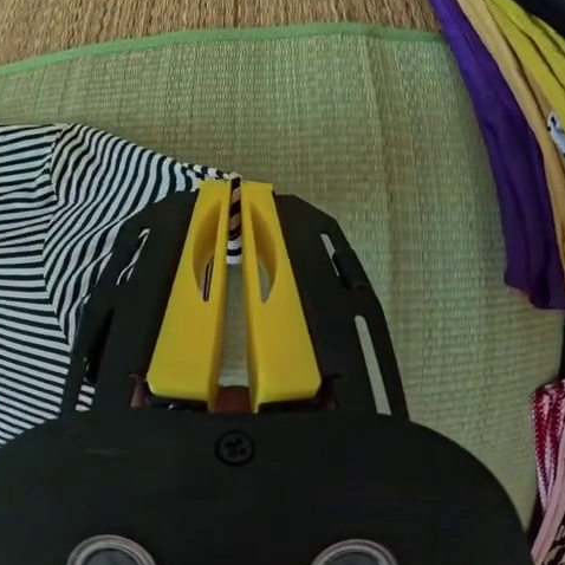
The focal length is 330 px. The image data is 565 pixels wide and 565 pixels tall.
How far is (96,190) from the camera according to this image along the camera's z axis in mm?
268

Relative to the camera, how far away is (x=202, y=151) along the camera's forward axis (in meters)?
0.275

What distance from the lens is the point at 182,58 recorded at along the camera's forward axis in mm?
267

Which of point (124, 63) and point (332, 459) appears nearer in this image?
point (332, 459)

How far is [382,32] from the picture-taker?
0.263 metres

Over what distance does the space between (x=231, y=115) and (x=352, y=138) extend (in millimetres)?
114

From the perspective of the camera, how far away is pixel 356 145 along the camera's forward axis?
0.269 metres

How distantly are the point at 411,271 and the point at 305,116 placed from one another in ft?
0.540

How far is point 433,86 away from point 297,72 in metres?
0.136

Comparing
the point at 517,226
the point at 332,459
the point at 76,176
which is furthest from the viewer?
the point at 76,176

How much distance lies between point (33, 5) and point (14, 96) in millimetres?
161

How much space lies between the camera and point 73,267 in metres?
0.271

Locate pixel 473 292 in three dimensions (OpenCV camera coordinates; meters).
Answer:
(0.169, 0.017, 0.276)

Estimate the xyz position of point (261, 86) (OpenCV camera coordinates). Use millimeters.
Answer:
(-16, -181, 271)

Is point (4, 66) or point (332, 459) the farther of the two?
point (4, 66)

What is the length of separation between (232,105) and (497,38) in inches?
9.84

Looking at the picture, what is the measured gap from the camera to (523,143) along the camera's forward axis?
0.214 m

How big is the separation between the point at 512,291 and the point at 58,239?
432mm

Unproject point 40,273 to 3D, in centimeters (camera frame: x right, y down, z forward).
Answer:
(-23.8, 0.4, 27.7)

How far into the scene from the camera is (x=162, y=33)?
0.265 meters

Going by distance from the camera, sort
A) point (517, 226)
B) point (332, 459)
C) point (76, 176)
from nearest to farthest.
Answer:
point (332, 459)
point (517, 226)
point (76, 176)

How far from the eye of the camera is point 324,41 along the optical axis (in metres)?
0.263
